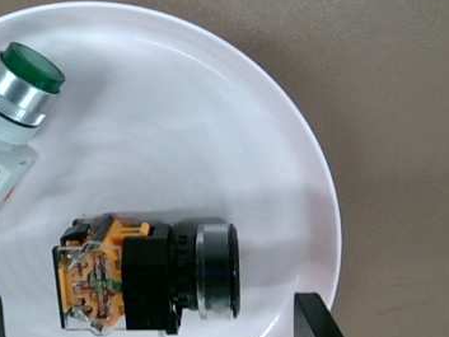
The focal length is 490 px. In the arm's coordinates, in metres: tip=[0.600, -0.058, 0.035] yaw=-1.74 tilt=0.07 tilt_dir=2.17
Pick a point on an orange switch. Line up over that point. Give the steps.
Orange switch: at (146, 276)
Where the gripper would land: (151, 286)
Offset right in the picture ≈ -0.002 m
Offset up in the picture ≈ 0.004 m
Picture right, in the arm's axes = (cos(yaw), sin(yaw)) = (cos(-1.74), sin(-1.74)) = (-0.168, -0.986)
Picture up, in the arm's axes = (-sin(yaw), cos(yaw)) = (0.986, -0.168)
Move = offset right · picture right + offset up · picture up = -0.002 · (-0.168, -0.986) + 0.004 · (0.986, -0.168) = (0.004, 0.001) m
Goal = tip + move = (0.600, -0.058) + (0.004, 0.001) = (0.604, -0.057) m
Distance to move = √(0.004² + 0.001²) = 0.004 m
Already lined up (within 0.02 m)? 0.004 < 0.02, so yes
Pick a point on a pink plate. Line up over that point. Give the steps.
Pink plate: at (191, 71)
Where the gripper would land: (151, 286)
Offset right in the picture ≈ 0.014 m
Offset up in the picture ≈ 0.074 m
Picture right, in the arm's axes = (cos(yaw), sin(yaw)) = (cos(-1.74), sin(-1.74)) = (-0.168, -0.986)
Picture up, in the arm's axes = (-sin(yaw), cos(yaw)) = (0.986, -0.168)
Move = offset right · picture right + offset up · picture up = 0.014 · (-0.168, -0.986) + 0.074 · (0.986, -0.168) = (0.071, -0.026) m
Goal = tip + move = (0.600, -0.058) + (0.071, -0.026) = (0.671, -0.084) m
Distance to move = √(0.071² + (-0.026)²) = 0.076 m
Already lined up (within 0.02 m)? 0.076 ≥ 0.02, so no
